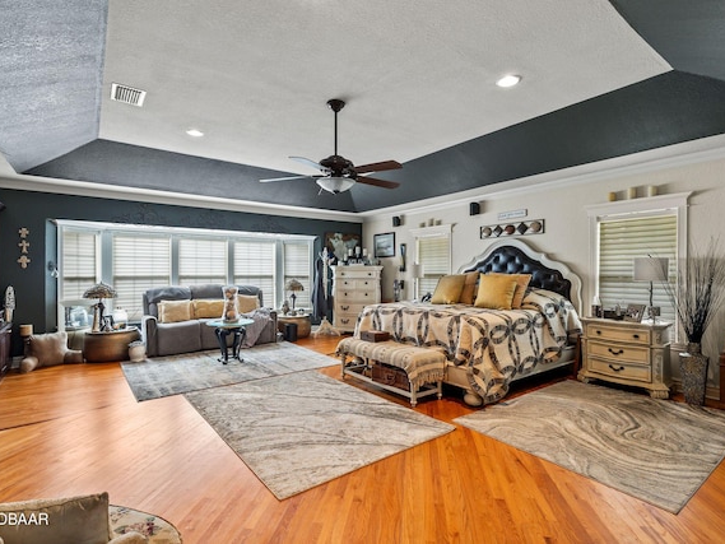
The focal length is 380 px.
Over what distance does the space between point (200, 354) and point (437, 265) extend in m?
4.28

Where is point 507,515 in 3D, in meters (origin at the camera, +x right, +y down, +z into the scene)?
(0.79, 1.32, 2.10)

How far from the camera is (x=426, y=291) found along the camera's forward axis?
726 cm

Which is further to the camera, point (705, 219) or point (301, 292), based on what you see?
point (301, 292)

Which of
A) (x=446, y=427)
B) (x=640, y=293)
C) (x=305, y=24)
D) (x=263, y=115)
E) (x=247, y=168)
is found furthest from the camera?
(x=247, y=168)

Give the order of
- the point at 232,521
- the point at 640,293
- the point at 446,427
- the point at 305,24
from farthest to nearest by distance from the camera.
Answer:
the point at 640,293
the point at 446,427
the point at 305,24
the point at 232,521

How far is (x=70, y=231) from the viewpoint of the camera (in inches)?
224

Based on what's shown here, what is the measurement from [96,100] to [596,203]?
5.56 metres

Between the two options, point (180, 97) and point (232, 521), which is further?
point (180, 97)

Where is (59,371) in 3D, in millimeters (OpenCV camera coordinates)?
(-3959, 1297, 4876)

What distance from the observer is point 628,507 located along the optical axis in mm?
2158

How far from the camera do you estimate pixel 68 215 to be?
550 cm

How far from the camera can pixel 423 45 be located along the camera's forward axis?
2.67 meters

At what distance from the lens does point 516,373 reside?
404 centimetres

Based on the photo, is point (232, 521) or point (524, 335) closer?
point (232, 521)

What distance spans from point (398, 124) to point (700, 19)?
2.48m

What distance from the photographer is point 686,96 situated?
3.30 meters

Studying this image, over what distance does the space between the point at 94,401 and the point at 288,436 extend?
222cm

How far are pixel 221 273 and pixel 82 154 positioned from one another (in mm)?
3038

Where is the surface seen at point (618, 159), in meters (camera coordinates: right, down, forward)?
(2.82, -1.24, 4.28)

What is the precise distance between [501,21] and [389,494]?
296 cm

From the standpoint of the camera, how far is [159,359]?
217 inches

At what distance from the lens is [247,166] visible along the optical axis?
5750 mm
